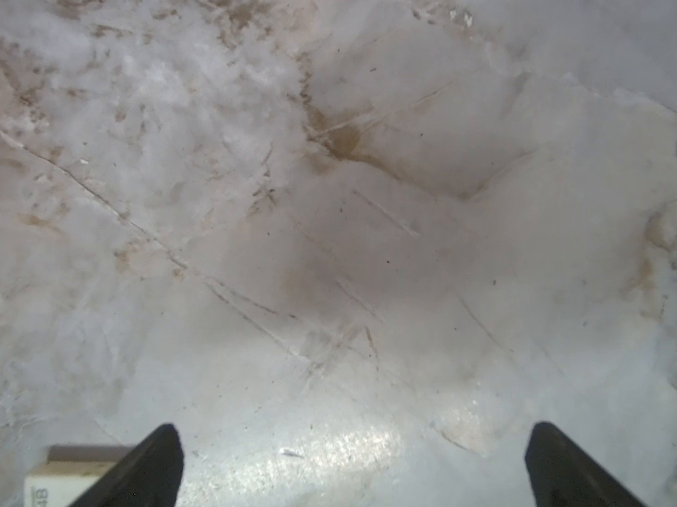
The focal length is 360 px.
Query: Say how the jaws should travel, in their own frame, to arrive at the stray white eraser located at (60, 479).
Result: left 114 mm, down 51 mm, forward 22 mm
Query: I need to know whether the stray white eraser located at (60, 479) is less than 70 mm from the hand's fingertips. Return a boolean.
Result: false
